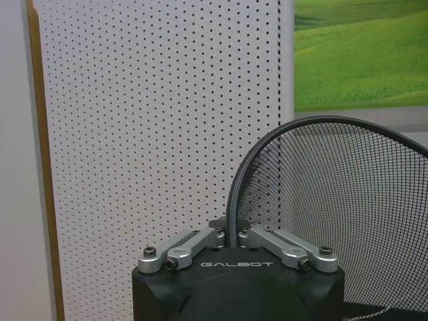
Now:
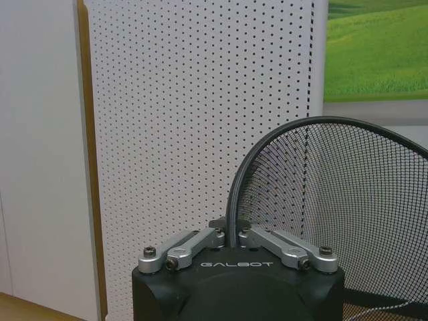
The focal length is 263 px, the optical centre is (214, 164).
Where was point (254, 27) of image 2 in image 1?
[220, 33]
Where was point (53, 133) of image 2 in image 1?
[1, 150]
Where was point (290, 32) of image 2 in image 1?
[257, 38]
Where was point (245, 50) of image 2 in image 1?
[212, 57]
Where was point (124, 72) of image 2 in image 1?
[81, 81]
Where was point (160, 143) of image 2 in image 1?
[122, 158]
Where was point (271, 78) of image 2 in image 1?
[239, 86]
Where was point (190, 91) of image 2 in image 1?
[154, 101]
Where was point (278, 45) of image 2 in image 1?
[246, 51]
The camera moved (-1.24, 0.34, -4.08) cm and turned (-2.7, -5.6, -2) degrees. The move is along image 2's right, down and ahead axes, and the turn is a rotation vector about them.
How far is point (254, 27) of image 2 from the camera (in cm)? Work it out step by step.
In image 1: (220, 33)
Lens distortion: small
Without the rotation = (220, 33) rotated by (2.7, 5.6, 2) degrees = (251, 17)
Shift in y = 17 - 27 = -10 px
Pixels from centre = 17 - 164 = -147 px
Depth = (focal length · move down - pixels from centre · move ahead) / shift = (263 · 0.34 - (-147) · (-4.08)) / (-10) = (89.42 - 599.76) / (-10) = -510.34 / (-10) = 51.0 cm
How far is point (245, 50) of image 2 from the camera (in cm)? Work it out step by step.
In image 1: (212, 57)
Lens distortion: small
Without the rotation = (212, 57) rotated by (2.7, 5.6, 2) degrees = (242, 42)
Shift in y = 42 - 50 = -8 px, too small to triangulate
Estimated depth ≈ 52.2 cm
